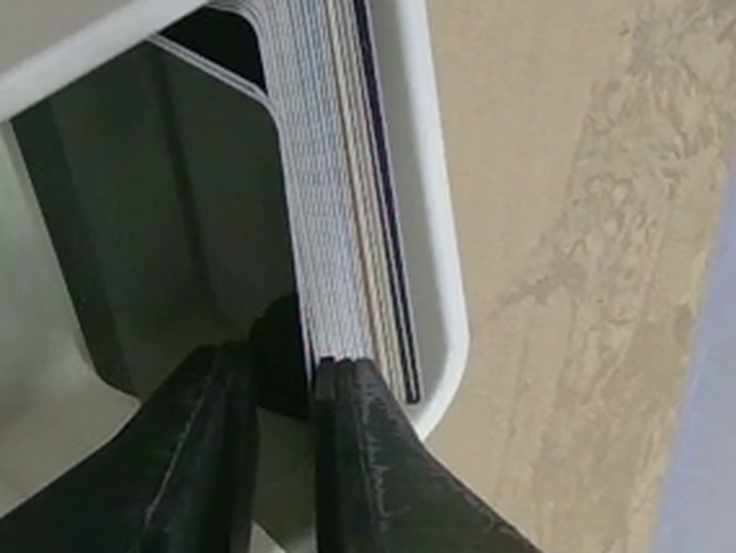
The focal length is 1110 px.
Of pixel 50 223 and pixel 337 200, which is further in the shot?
pixel 50 223

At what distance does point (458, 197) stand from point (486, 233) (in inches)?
0.79

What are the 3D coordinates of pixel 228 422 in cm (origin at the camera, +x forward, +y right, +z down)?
(12.1, -1.5, 1.6)

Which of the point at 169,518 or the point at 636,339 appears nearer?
the point at 169,518

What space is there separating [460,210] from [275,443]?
0.142 metres

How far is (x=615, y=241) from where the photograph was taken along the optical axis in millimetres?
354

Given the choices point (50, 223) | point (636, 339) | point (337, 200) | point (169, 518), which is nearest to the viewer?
point (169, 518)

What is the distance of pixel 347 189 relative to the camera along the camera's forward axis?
14.2cm

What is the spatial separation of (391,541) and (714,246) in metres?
0.351

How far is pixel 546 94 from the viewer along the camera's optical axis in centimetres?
29.2

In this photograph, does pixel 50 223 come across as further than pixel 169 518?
Yes

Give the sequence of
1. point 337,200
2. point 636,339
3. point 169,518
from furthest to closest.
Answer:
point 636,339 → point 337,200 → point 169,518

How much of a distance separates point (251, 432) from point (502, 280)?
17.8 centimetres

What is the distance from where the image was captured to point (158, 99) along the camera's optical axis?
0.144 metres

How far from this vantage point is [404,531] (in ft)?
0.286

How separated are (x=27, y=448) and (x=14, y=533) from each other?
0.110 m

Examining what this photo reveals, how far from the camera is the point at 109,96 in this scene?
5.98 inches

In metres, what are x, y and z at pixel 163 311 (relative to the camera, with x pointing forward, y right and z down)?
(0.169, -0.031, 0.005)

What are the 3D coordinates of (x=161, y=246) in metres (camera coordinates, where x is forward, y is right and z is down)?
(0.161, -0.030, -0.004)

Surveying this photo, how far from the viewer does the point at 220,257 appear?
0.152 metres

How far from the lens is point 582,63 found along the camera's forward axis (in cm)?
29.9

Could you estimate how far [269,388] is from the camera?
0.495ft
